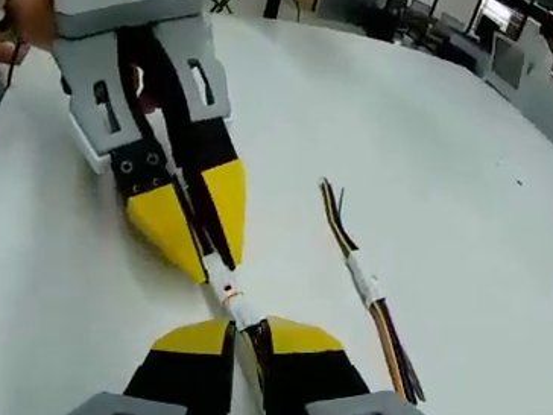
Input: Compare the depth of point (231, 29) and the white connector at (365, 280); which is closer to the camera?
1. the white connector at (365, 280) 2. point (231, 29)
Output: 1
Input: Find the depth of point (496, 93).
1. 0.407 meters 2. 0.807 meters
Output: 2
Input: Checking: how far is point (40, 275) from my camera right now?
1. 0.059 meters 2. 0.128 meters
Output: 2
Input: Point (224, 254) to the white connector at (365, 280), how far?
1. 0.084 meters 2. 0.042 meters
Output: 1
